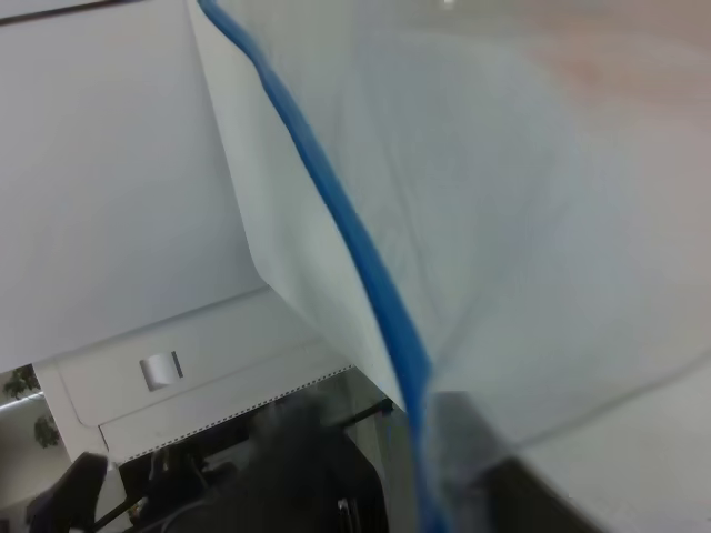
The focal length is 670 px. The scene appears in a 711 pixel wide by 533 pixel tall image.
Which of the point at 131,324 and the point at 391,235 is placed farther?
the point at 131,324

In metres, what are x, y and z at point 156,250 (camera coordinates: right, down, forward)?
(-0.237, -0.025, 0.808)

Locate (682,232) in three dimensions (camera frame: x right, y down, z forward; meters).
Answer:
(0.106, -0.012, 0.218)

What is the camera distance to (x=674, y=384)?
0.23m

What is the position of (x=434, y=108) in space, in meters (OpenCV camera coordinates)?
(0.039, -0.078, 0.319)

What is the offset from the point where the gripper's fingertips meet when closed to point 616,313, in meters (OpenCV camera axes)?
(0.092, -0.015, 0.127)

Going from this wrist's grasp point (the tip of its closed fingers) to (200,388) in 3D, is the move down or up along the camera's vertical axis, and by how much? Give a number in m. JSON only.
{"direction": "down", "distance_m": 0.197}

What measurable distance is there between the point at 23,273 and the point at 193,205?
0.20 metres

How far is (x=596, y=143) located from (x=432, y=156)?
0.10 meters

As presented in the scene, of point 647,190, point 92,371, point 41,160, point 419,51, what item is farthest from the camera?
point 92,371

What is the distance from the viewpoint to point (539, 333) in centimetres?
28.4

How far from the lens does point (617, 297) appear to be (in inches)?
9.63

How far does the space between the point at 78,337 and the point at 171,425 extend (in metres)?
0.54

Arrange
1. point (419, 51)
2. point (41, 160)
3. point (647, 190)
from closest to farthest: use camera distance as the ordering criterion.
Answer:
point (647, 190)
point (419, 51)
point (41, 160)

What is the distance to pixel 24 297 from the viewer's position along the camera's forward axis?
77.7 cm

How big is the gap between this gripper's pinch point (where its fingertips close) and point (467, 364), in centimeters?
21.8

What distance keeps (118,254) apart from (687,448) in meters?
0.69

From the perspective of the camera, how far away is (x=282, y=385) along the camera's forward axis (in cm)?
137.8

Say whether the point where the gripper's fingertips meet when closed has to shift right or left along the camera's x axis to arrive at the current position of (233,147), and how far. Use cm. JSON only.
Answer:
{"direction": "left", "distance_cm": 13.6}

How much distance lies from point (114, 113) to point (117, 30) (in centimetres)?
8.4

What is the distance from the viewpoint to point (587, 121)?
0.24 metres

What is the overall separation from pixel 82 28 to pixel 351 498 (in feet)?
1.69

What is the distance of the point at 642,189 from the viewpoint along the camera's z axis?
228 mm

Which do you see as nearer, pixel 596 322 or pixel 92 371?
pixel 596 322

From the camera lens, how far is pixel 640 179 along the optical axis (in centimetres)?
22.8

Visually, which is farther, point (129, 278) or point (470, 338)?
point (129, 278)

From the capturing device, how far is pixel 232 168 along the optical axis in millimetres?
776
